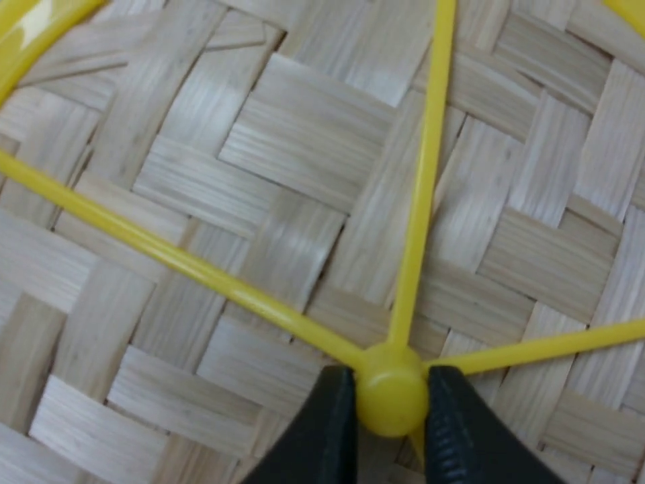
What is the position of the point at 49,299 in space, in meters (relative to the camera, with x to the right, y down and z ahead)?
(-0.054, 0.011, 0.126)

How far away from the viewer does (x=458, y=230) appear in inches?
4.73

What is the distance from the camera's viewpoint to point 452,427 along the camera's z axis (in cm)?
9.0

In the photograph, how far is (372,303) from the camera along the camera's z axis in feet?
0.39

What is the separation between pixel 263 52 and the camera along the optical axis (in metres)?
0.12

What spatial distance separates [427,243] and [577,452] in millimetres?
52

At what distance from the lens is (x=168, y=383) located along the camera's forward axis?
0.398ft

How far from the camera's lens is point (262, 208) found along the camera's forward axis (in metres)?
0.12

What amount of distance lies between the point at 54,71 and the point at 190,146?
0.108 feet

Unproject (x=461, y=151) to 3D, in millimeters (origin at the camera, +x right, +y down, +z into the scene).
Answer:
(28, -18, 122)

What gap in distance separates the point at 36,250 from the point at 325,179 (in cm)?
6.0

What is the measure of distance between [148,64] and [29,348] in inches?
2.40

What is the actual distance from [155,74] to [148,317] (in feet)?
0.16

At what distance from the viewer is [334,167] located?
12.1 centimetres

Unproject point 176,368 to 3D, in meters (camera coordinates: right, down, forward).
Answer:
(-0.028, 0.025, 0.121)

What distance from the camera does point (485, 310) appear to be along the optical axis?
0.12m

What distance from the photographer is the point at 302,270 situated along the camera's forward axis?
0.393 feet

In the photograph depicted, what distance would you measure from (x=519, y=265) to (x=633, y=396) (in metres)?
0.04
